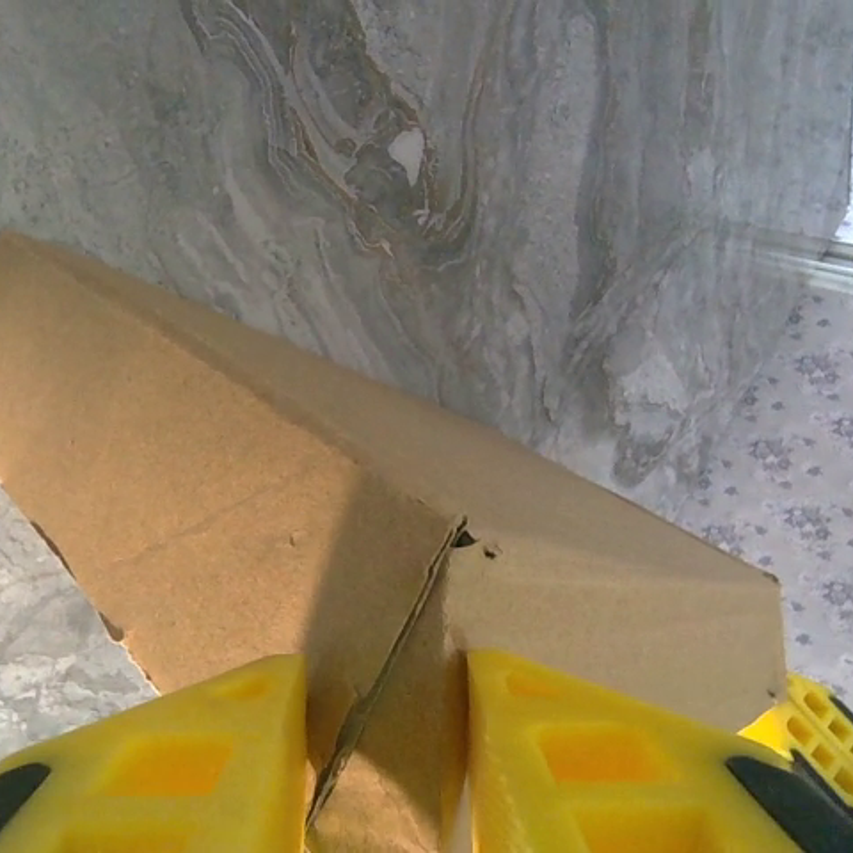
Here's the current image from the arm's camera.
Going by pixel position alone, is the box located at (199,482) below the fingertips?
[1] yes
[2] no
2
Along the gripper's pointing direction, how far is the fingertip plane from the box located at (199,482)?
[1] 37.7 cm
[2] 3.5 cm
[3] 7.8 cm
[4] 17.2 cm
2
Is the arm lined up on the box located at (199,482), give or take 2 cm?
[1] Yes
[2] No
2
